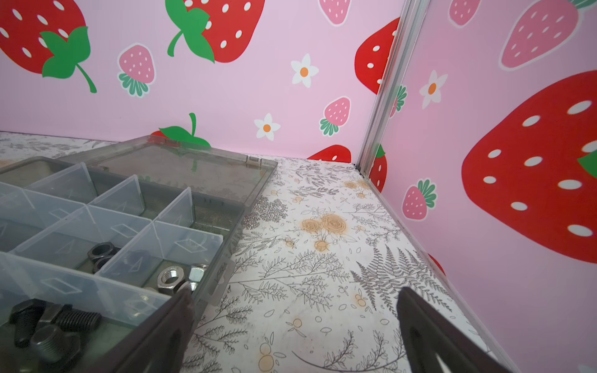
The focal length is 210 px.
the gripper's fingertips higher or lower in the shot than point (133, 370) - higher
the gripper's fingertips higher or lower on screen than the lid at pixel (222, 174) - lower
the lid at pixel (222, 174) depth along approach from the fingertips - 31 centimeters
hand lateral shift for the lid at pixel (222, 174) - 15 centimeters left
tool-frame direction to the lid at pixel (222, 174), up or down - down
